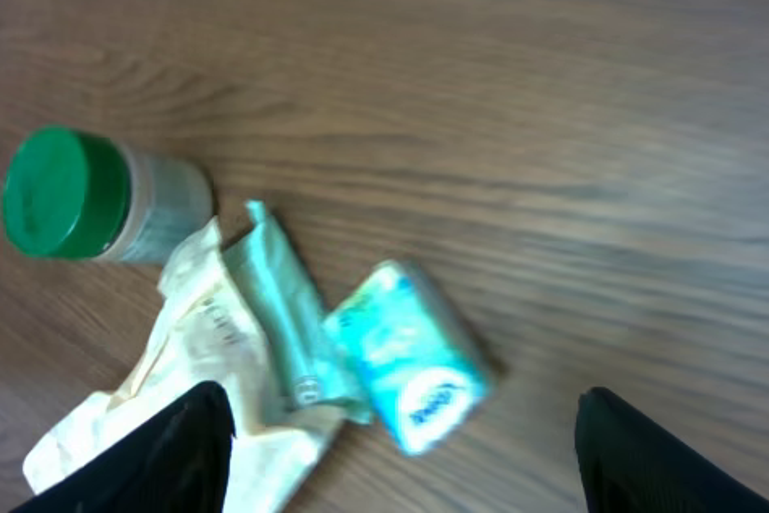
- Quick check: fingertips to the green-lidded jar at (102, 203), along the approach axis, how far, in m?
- I'd say 0.158 m.
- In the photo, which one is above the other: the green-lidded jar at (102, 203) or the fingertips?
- The green-lidded jar at (102, 203) appears above the fingertips in the photo.
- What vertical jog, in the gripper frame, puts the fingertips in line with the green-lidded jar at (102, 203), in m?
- You'd move 0.026 m down.
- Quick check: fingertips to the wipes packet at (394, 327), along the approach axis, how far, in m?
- I'd say 0.119 m.
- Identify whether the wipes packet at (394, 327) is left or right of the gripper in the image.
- That's left.
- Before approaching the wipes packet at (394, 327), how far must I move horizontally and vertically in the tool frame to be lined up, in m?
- Shift 0.010 m left and 0.069 m down.
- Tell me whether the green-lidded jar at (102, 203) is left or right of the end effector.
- From what I can see, left.
